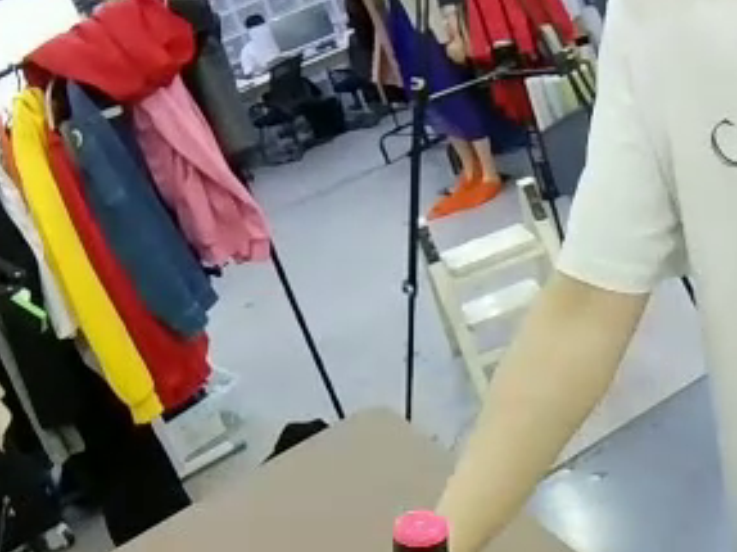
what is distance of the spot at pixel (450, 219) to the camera The camera is 4.57 metres from the spot at pixel (450, 219).
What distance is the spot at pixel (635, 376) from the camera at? It's 2.88 metres away.
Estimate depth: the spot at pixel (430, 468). Close to 1.05 metres.
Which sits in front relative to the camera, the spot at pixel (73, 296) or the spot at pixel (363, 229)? Should be the spot at pixel (73, 296).
